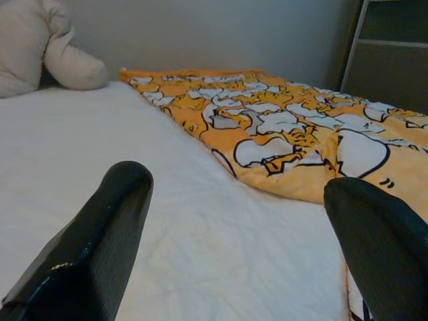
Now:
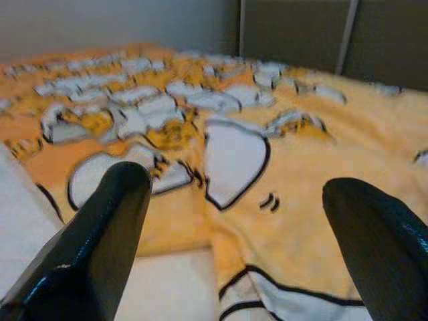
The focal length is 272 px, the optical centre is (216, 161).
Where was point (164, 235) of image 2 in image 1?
[308, 190]
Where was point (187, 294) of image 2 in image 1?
[325, 222]
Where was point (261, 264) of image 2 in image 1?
hidden
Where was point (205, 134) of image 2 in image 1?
[339, 136]
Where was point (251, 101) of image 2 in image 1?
[362, 128]
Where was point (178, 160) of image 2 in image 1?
[316, 150]
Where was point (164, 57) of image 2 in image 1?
[280, 84]
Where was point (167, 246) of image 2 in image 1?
[309, 196]
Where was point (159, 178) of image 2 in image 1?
[300, 158]
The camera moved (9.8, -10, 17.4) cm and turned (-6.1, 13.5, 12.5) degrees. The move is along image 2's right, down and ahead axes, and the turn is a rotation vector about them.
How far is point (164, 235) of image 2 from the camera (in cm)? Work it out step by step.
Same point in image 1: (308, 190)
Lens distortion: small
Corrected for the turn = (308, 190) rotated by (6.1, -13.5, -12.5) degrees = (242, 148)
Shift in y = 148 - 235 = -87 px
Pixels from centre = 148 - 161 = -13 px
Depth = (focal length * move down - pixels from centre * move ahead) / shift = (272 * (-10) - (-13) * 17.4) / (-87) = (-2720 - (-226.2)) / (-87) = -2493.8 / (-87) = 28.7 cm
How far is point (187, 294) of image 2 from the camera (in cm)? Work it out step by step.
Same point in image 1: (325, 222)
Lens distortion: small
Corrected for the turn = (325, 222) rotated by (6.1, -13.5, -12.5) degrees = (262, 173)
Shift in y = 173 - 294 = -121 px
Pixels from centre = 173 - 161 = 12 px
Depth = (focal length * move down - pixels from centre * move ahead) / shift = (272 * (-10) - 12 * 17.4) / (-121) = (-2720 - 208.8) / (-121) = -2928.8 / (-121) = 24.2 cm
